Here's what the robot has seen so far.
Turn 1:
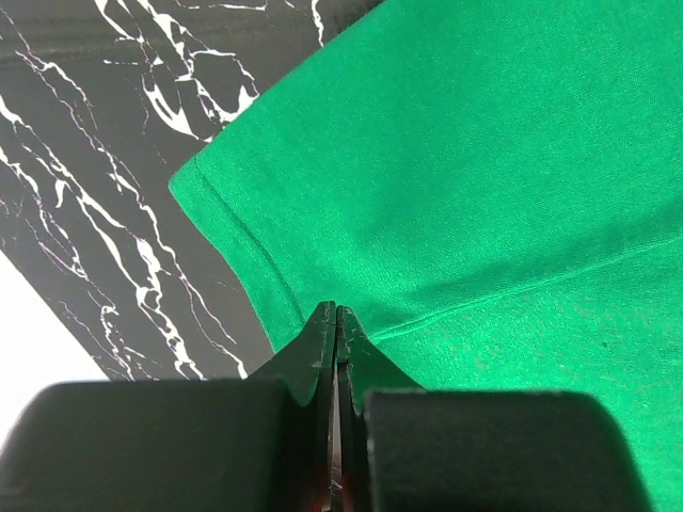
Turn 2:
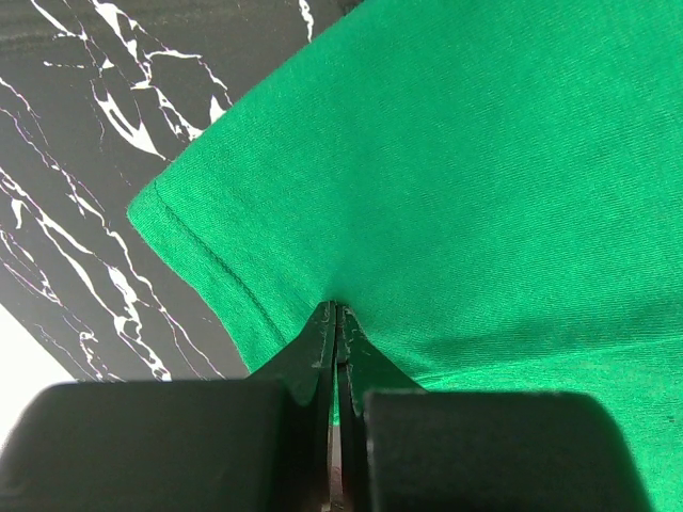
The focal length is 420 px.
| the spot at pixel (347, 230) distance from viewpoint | 0.130m |
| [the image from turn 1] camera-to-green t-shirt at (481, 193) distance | 0.142m |
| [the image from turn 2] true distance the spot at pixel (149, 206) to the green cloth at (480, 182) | 0.115m |
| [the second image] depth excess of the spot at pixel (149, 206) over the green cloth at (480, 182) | 0.043m |
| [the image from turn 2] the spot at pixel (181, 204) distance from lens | 0.145m |
